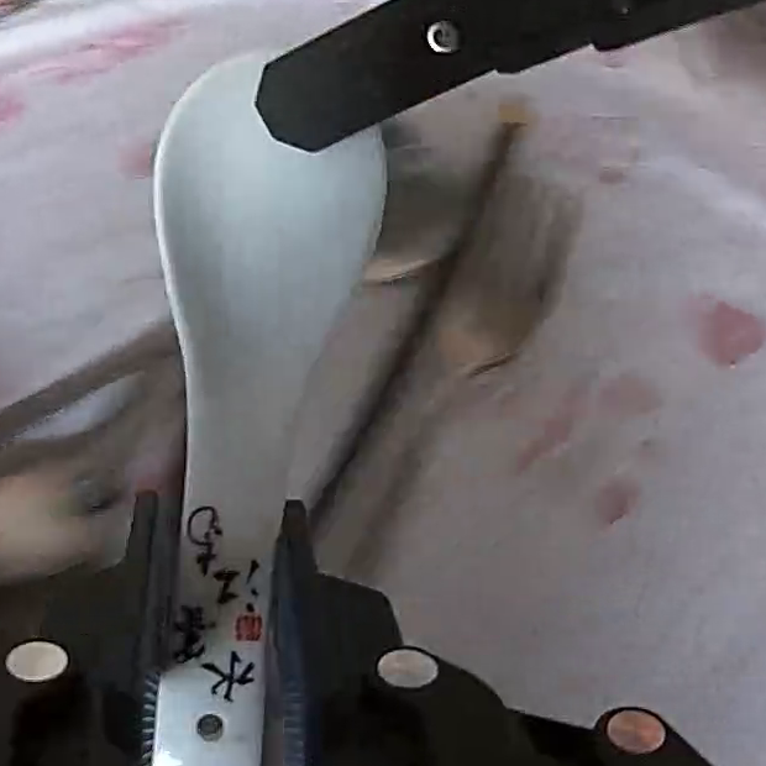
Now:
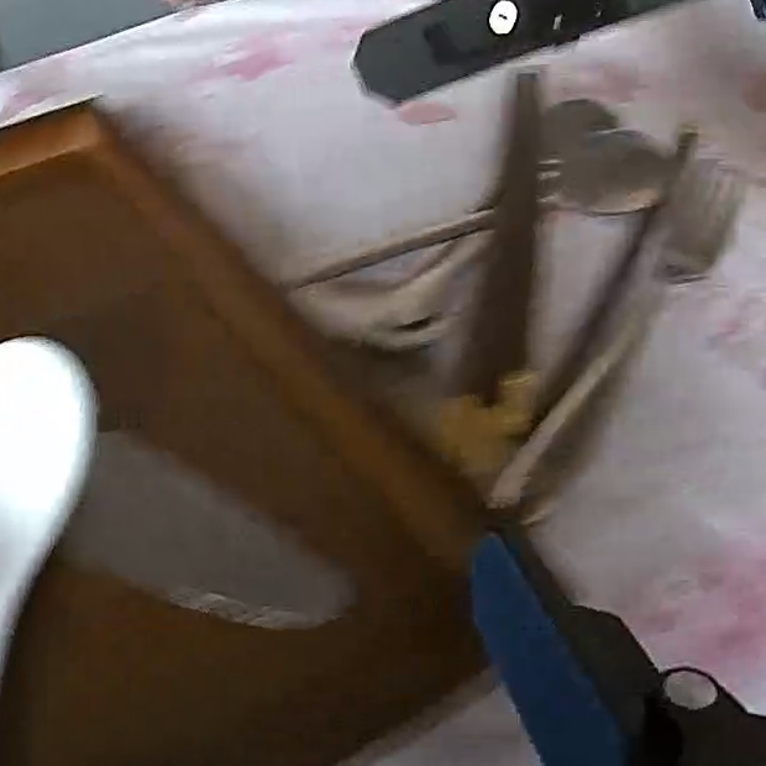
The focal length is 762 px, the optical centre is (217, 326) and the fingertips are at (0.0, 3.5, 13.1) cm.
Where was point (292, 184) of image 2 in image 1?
[16, 287]
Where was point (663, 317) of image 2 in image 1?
[452, 433]
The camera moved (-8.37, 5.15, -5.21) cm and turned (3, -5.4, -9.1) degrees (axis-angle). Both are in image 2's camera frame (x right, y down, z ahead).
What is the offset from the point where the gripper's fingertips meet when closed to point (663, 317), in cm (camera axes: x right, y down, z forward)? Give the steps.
In image 1: (452, 433)
Lens distortion: large, but it mostly cancels out here
With the camera's turn undone = (452, 433) rotated by (-3, 5.4, 9.1) degrees = (512, 522)
Shift in y = 522 - 317 = 205 px
Pixels from centre = 522 - 326 = 196 px
Depth = (focal length · move down - pixels from centre · move ahead) / shift = (762 · 5.15 - 196 · (-5.21)) / 205 = (3924.3 - (-1021.16)) / 205 = 4945.46 / 205 = 24.1 cm
Right of the camera ≈ 16.1 cm
Down from the camera ≈ -0.3 cm
Offset = (right, down, depth) - fingertips = (16.1, -0.3, 24.1) - (0.0, 3.5, 13.1) = (16.1, -3.8, 11.0) cm
Would closing now pinch that exact spot? no
